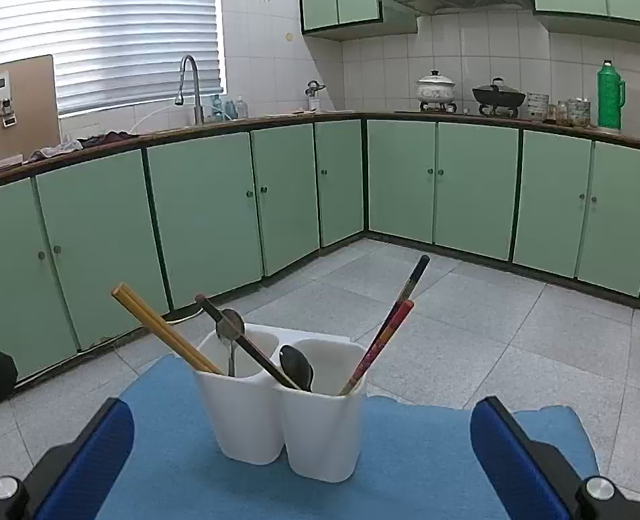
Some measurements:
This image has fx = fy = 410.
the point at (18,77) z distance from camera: 1.13 metres.
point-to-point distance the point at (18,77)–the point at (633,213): 2.62 metres.
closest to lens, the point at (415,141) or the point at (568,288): The point at (568,288).
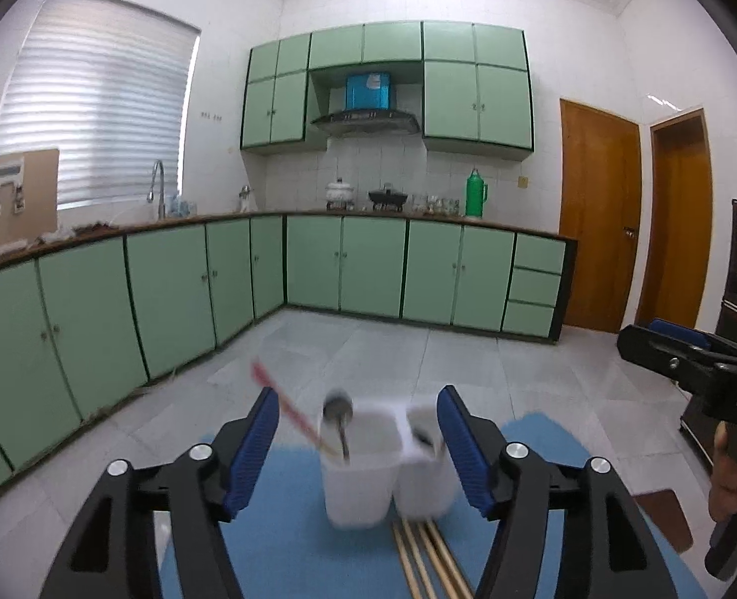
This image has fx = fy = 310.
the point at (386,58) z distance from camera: 1.76 metres.
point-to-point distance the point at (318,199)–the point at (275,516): 2.72 metres.
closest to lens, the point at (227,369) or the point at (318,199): The point at (227,369).
